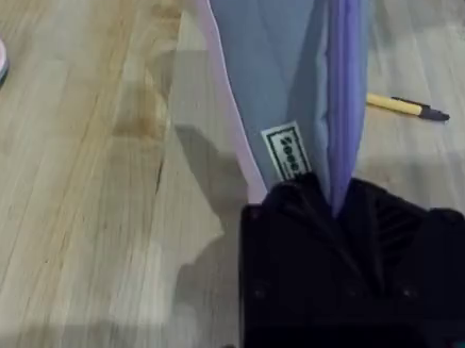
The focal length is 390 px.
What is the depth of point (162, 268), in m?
0.286
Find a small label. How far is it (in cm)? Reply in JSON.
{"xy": [286, 152], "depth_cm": 17.5}
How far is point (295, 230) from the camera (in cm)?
13.1
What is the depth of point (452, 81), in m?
0.451
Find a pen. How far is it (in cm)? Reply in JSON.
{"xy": [410, 108], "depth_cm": 40.5}
